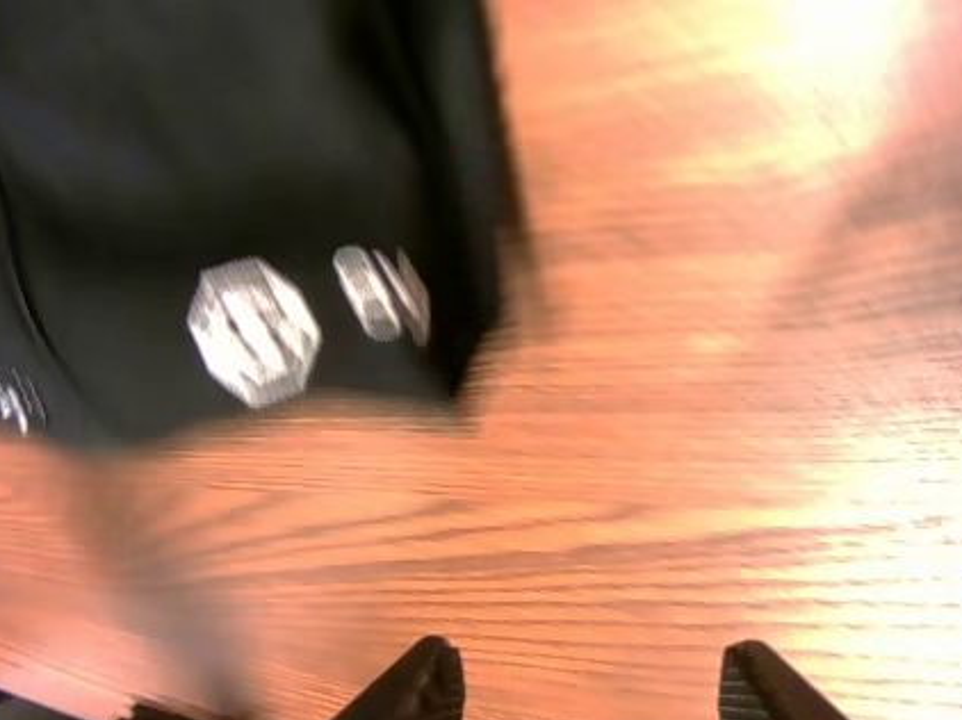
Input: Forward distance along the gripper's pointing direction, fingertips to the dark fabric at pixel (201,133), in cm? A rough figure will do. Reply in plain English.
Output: Moving straight along its axis, the tool tip reaches the level of the dark fabric at pixel (201,133) after 17 centimeters.
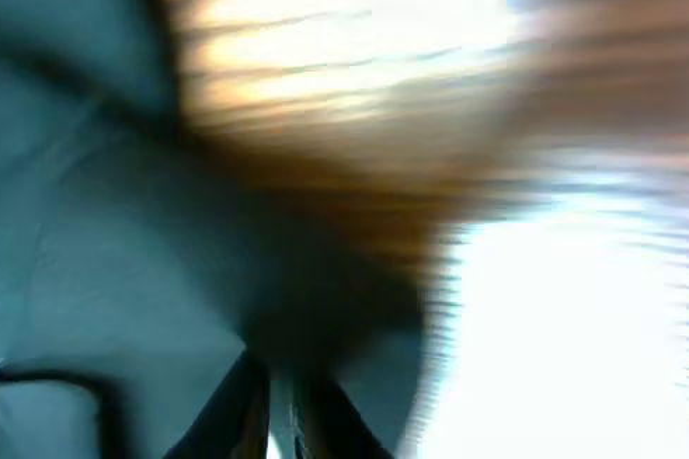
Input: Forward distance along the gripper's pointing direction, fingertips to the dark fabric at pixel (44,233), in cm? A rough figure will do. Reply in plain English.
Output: Moving straight along its axis, the tool tip reaches the level of the dark fabric at pixel (44,233) after 5 centimeters.
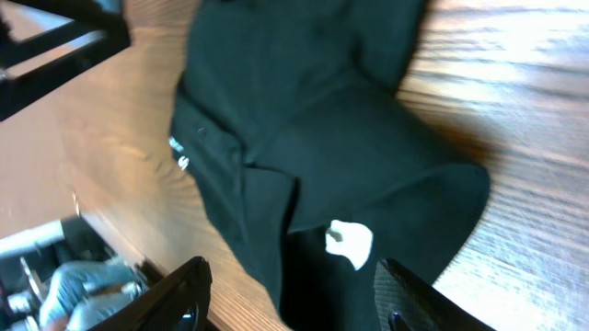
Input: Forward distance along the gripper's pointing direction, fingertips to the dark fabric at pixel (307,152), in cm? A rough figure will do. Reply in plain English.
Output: Moving straight along its axis, the tool tip reaches the level of the dark fabric at pixel (307,152) after 8 centimeters.
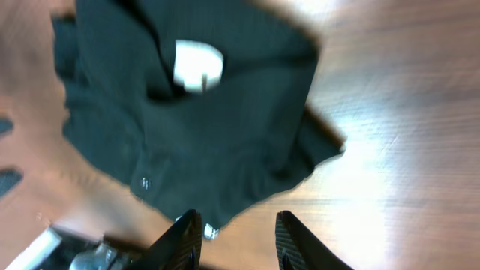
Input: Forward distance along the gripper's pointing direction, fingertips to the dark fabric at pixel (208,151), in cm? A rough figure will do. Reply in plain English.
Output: Moving straight along its axis, the tool tip reaches the level of the dark fabric at pixel (208,151) after 11 centimeters.
